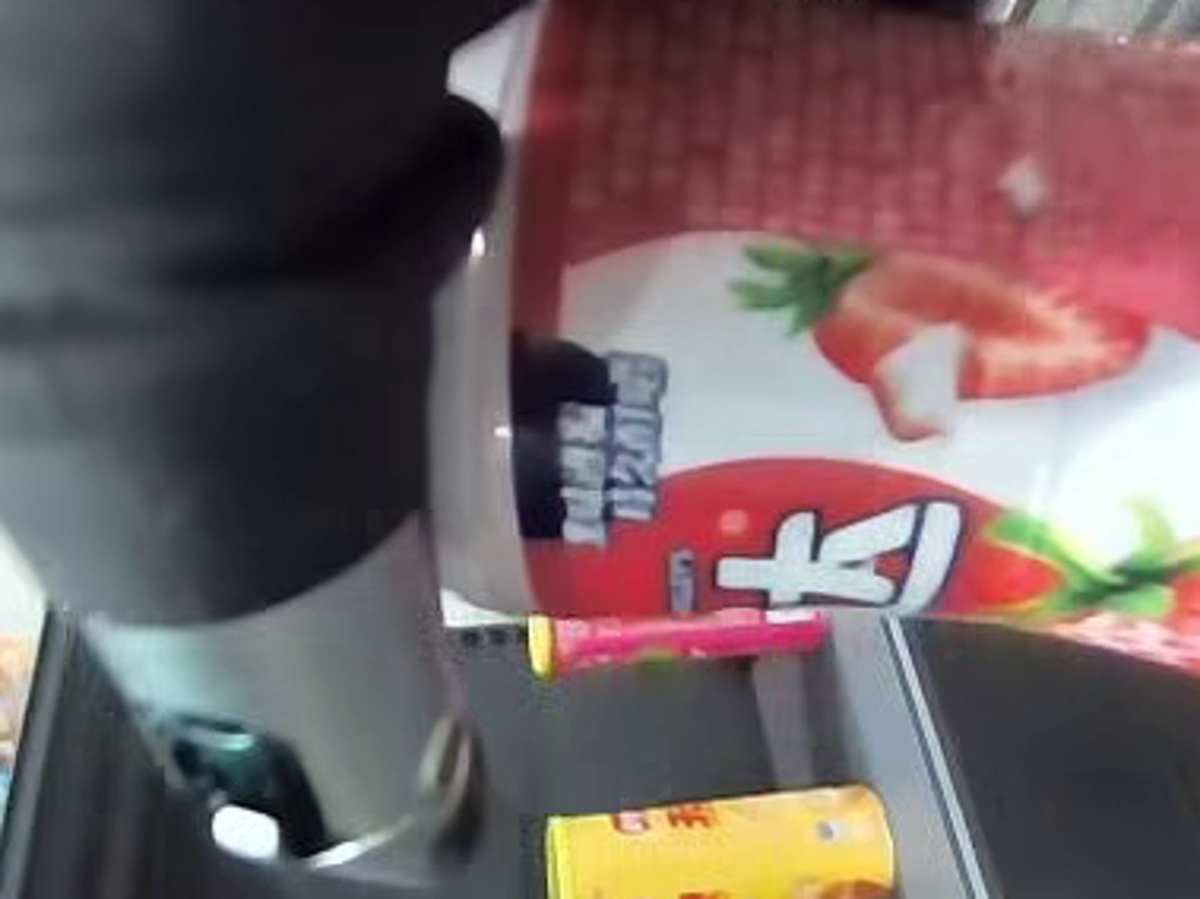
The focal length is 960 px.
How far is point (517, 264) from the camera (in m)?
0.073
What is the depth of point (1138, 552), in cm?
8.1
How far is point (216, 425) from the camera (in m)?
0.059
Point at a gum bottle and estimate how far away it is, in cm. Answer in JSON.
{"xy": [983, 457], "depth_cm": 7.9}
